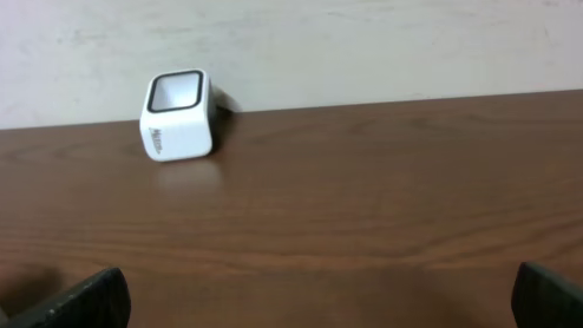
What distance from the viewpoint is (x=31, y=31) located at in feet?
1.993

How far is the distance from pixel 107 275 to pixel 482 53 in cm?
58.2

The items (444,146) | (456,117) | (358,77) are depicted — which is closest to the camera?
(444,146)

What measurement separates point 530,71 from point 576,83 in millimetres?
75

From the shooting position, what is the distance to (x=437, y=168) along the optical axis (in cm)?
41.5

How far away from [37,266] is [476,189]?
1.408 feet

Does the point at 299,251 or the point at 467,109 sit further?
the point at 467,109

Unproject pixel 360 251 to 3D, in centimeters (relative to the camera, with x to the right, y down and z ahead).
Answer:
(5.9, 7.5, 32.4)

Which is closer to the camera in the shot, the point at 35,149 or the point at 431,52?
the point at 431,52

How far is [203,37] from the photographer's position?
1.897 feet

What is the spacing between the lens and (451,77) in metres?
0.562

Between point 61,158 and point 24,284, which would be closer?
point 24,284

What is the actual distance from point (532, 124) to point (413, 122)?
0.491 feet

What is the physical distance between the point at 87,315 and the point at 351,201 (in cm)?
32.2

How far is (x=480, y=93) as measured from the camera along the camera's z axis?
569 mm

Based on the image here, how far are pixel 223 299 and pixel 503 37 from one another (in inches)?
19.90

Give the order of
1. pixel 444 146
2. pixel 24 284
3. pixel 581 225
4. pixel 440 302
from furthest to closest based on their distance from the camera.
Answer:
pixel 444 146
pixel 24 284
pixel 581 225
pixel 440 302

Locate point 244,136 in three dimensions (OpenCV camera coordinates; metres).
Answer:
(-0.065, -0.040, 0.552)

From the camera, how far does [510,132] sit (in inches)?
18.04

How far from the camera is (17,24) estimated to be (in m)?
0.604

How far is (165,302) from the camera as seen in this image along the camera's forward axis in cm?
31.0

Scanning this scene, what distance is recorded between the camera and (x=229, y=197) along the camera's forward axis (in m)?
0.424

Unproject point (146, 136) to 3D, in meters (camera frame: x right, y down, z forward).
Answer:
(-0.180, -0.035, 0.490)
